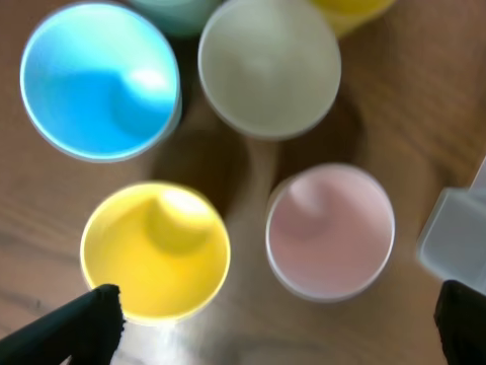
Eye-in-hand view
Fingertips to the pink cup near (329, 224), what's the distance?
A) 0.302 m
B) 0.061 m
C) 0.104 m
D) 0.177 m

D

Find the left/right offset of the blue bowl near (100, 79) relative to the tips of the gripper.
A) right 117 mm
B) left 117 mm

B

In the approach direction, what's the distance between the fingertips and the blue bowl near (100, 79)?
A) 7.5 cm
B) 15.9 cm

B

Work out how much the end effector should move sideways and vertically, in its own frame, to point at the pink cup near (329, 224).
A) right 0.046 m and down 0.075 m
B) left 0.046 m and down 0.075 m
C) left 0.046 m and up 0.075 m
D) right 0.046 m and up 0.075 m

A

